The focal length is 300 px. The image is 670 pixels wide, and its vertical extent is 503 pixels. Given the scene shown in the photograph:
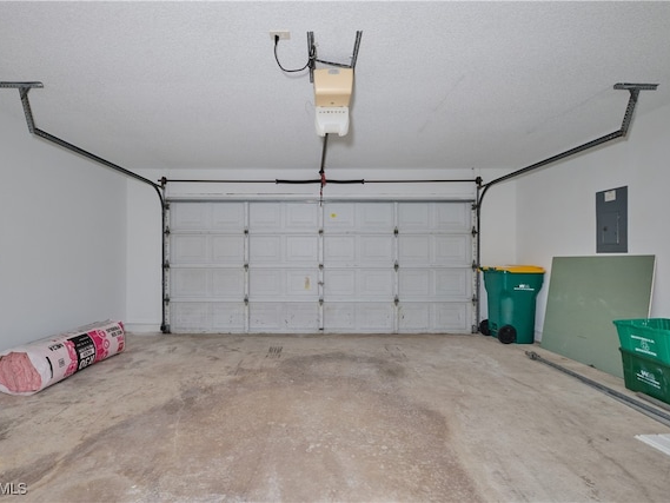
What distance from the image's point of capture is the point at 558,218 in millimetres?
4219

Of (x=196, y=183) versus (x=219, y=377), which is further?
(x=196, y=183)

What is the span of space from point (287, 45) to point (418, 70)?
0.98 m

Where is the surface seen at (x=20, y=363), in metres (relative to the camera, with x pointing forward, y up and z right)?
(2.59, -1.01, -2.85)

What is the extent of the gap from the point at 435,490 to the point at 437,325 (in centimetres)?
354

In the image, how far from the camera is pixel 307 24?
5.77 feet

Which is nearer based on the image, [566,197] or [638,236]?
[638,236]

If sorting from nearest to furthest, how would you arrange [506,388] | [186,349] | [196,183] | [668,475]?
1. [668,475]
2. [506,388]
3. [186,349]
4. [196,183]

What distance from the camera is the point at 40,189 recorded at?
3300 mm

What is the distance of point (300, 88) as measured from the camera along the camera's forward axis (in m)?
2.48

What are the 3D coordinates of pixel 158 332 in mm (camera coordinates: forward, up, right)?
(4707, -1309, -2853)

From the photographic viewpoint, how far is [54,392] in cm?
262

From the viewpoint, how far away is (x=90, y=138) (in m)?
3.47

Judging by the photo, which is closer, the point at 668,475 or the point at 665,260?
the point at 668,475

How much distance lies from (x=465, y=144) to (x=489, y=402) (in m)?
2.95

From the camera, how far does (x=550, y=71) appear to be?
2321mm

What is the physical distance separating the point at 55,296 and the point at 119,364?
1.17 metres

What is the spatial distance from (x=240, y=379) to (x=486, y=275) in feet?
12.3

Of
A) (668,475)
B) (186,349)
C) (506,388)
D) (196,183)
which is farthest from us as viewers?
(196,183)

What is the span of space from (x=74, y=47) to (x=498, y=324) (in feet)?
17.7

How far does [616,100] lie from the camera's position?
9.20 feet

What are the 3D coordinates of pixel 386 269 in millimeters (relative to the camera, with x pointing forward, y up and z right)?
(4932, -289, 831)

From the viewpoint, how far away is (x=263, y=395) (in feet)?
8.62
